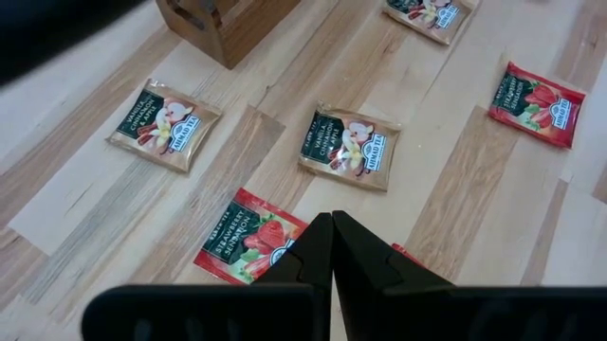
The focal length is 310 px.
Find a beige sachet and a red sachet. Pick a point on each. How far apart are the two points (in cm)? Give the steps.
Beige sachet: pixel (167, 123), depth ≈ 25.4 cm
Red sachet: pixel (536, 105), depth ≈ 27.8 cm
Offset in the image plane ≈ 32.7 cm
Depth offset = 27.8 - 25.4 = 2.4 cm
Straight-line distance = √(offset in the image plane² + depth offset²) = √(32.7² + 2.4²) = 32.8 cm
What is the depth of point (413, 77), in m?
0.286
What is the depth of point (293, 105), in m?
0.271
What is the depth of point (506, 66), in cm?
29.4
